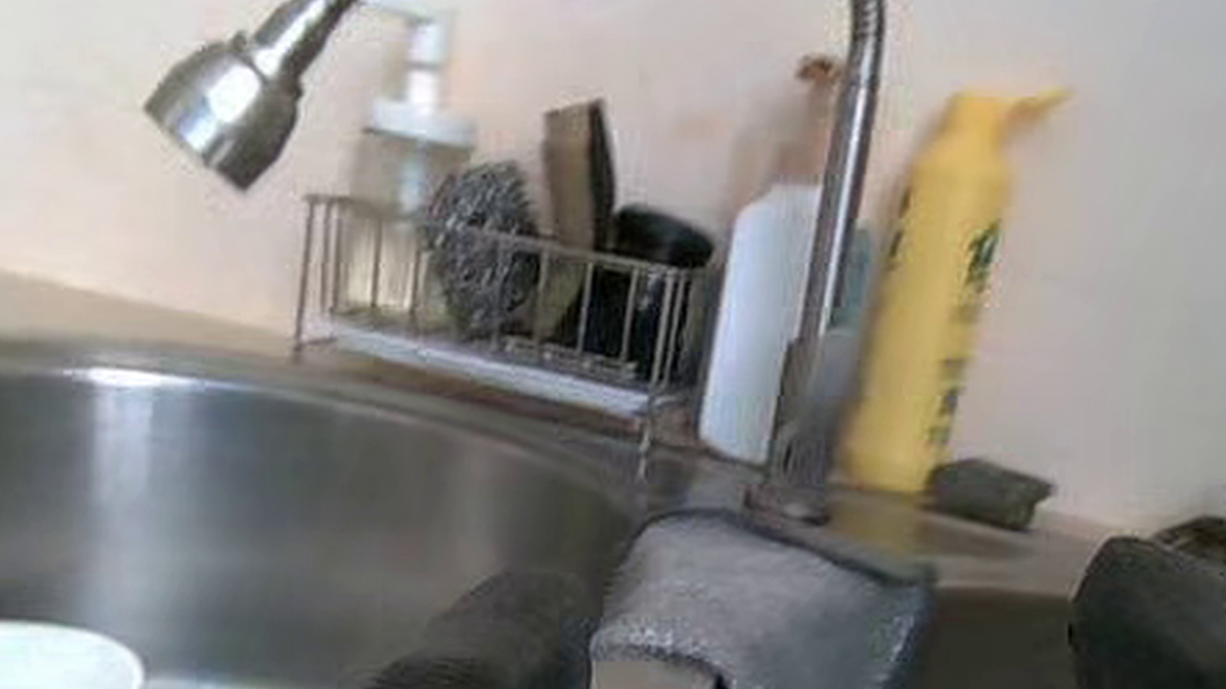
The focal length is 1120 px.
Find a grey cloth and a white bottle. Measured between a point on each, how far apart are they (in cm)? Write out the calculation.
Grey cloth: pixel (806, 623), depth ~ 37.7 cm
White bottle: pixel (413, 139), depth ~ 56.8 cm
Gap across the image ~ 29.5 cm
Depth gap = 56.8 - 37.7 = 19.1 cm
Straight-line distance = sqrt(gap across the image**2 + depth gap**2) = sqrt(29.5**2 + 19.1**2) = 35.1 cm
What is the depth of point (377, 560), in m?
0.542
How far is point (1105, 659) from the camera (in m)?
0.094
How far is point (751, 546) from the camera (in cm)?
40.8
